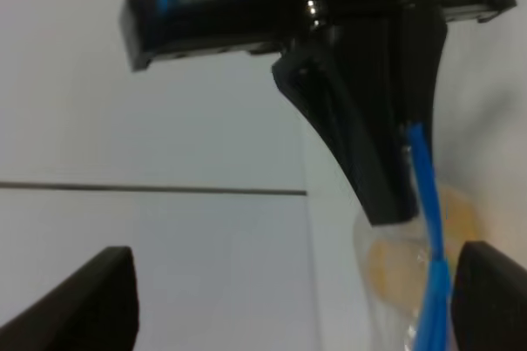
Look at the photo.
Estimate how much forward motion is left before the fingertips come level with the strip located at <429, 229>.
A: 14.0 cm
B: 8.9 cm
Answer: B
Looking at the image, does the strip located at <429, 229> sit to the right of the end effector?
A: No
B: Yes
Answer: B
